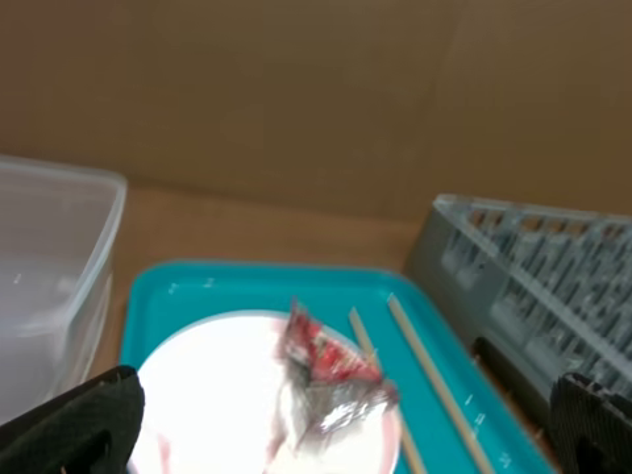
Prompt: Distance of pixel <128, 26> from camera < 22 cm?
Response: No

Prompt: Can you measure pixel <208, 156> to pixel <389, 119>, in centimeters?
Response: Straight line: 26.1 cm.

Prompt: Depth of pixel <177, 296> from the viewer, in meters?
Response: Pixel <177, 296> sits about 0.411 m away.

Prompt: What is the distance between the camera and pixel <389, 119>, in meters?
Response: About 0.620 m from the camera.

